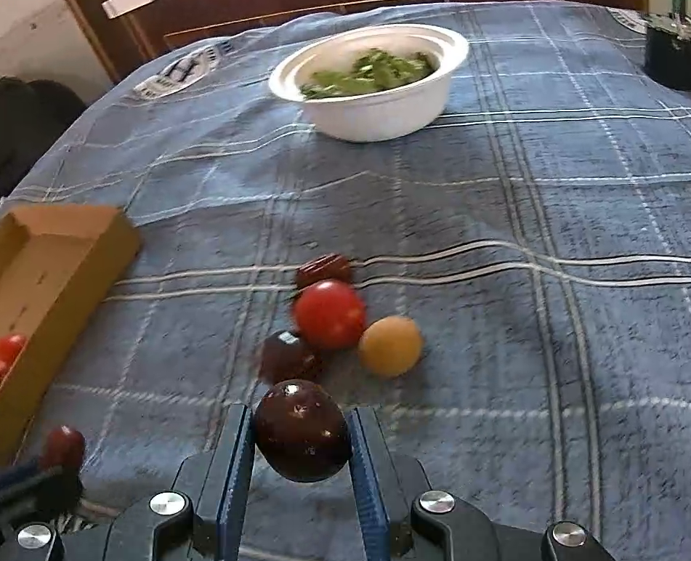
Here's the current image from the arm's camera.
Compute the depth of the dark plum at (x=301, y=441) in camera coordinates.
Approx. 4.2 in.
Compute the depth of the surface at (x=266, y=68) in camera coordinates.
Approx. 18.9 in.
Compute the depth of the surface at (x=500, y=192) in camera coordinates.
Approx. 10.1 in.
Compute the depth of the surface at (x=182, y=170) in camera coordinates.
Approx. 14.3 in.
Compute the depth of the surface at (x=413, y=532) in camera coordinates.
Approx. 2.9 in.
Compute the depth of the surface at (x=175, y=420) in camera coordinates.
Approx. 8.1 in.
